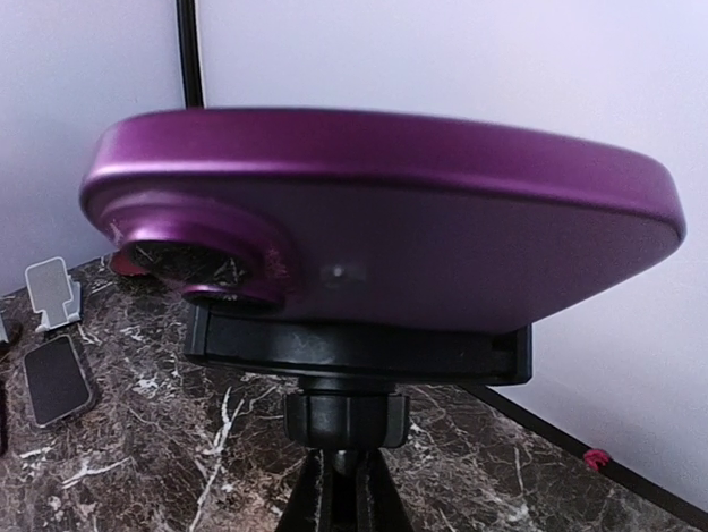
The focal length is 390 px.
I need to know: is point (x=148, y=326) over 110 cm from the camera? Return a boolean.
False
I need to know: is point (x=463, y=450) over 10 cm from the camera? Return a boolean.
True
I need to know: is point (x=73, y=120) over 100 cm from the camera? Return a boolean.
False
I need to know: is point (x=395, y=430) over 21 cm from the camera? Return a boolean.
False
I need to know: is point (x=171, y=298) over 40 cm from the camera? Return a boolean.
True
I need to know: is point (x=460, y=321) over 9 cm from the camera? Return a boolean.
False
